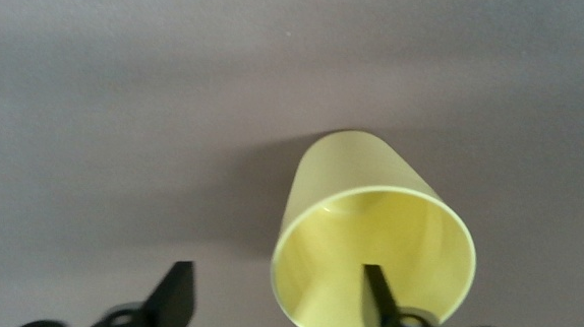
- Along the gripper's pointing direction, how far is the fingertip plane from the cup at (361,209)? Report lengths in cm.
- About 6.2 centimetres along the axis.
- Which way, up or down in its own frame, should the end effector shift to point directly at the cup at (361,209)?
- It's up.
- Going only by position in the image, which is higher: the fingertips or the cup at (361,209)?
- The cup at (361,209) is higher in the image.
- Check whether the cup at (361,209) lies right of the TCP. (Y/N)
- Y.
